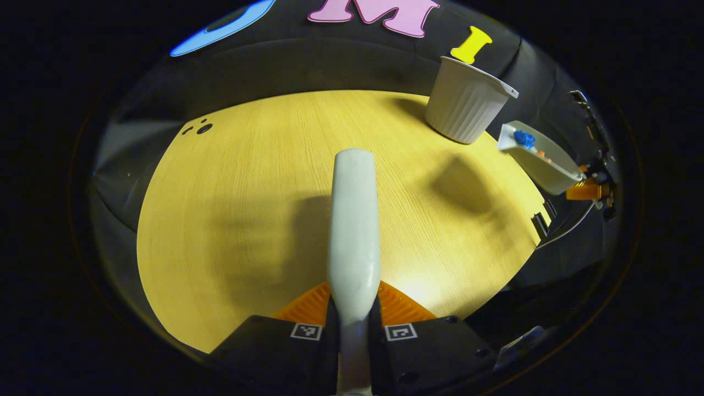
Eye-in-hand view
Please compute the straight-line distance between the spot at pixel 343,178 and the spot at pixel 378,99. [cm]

40.8 centimeters.

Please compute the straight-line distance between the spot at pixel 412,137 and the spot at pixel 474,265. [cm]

29.0 centimeters.

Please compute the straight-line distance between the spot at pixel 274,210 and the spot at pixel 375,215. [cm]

14.4 centimeters.

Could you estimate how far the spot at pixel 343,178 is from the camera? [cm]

13.2 centimeters.

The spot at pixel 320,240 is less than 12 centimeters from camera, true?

No.

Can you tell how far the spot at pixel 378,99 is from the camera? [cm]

40.2 centimeters.

